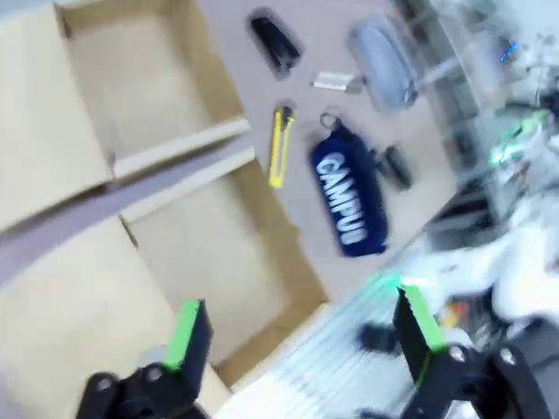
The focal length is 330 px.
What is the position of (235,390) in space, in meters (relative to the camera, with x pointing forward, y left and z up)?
(0.345, 0.052, -0.211)

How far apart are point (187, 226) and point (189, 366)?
0.347 meters

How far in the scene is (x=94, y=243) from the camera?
0.284m

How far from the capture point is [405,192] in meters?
0.751

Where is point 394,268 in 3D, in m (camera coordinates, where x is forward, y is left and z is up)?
(0.911, -0.333, -0.170)

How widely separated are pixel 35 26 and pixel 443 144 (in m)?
1.033

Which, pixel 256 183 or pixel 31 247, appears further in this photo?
pixel 256 183

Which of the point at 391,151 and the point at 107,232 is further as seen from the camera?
the point at 391,151

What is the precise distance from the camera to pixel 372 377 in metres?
0.821

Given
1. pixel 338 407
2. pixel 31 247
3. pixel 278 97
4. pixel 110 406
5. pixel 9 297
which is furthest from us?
pixel 338 407

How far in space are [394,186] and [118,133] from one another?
1.908 feet

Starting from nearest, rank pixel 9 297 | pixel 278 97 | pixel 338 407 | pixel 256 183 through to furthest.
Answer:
pixel 9 297 → pixel 256 183 → pixel 278 97 → pixel 338 407

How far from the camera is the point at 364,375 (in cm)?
80.3

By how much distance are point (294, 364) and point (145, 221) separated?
0.477 m

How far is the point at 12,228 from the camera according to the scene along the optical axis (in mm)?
297

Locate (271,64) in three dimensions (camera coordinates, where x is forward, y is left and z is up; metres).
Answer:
(0.557, 0.015, 0.262)

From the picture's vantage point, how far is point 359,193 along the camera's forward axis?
1.853 feet

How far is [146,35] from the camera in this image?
424 mm

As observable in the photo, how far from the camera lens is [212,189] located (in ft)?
1.519

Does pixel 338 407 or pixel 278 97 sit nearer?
pixel 278 97

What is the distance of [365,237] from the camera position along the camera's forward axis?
576 millimetres

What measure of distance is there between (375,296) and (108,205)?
0.721m

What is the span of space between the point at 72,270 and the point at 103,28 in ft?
1.128
